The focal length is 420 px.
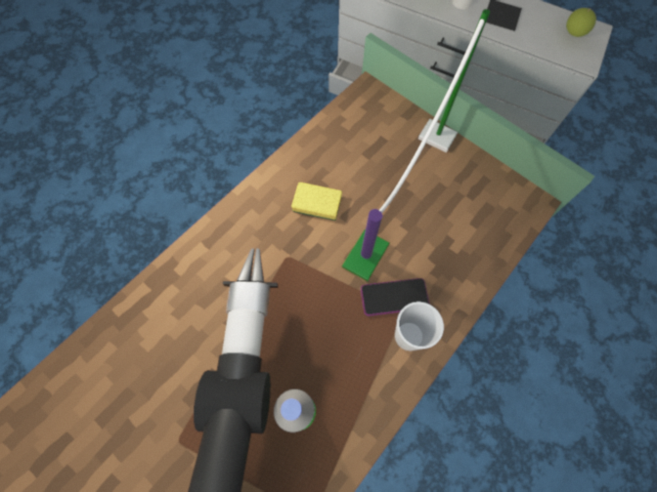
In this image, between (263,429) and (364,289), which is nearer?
(263,429)

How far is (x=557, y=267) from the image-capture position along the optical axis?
156.7cm

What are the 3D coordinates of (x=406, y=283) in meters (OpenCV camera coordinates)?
(0.169, 0.081, 0.902)

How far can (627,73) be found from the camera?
1946 millimetres

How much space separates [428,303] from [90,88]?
1786 mm

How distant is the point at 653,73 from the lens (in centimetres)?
194.8

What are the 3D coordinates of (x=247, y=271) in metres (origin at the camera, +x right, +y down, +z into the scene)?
(-0.149, 0.048, 0.786)

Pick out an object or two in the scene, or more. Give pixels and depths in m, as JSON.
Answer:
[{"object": "phone", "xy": [392, 296], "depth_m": 0.891}, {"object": "sponge", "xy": [317, 201], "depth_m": 0.958}, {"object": "bottle", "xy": [294, 410], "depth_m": 0.629}, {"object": "cup", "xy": [418, 326], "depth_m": 0.866}]

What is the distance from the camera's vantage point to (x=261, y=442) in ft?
2.596

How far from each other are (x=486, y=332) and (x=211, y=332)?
1.011m

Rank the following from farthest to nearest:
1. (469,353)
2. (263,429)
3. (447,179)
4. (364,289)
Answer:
(469,353), (447,179), (364,289), (263,429)

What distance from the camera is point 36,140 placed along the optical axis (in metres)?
1.774

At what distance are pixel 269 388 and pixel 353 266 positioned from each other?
0.312m

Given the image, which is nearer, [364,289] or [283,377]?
[283,377]

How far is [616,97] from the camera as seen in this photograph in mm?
1891

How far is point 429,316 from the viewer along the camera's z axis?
0.803 m

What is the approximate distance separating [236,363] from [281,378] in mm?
173

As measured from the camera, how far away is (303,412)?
0.655m
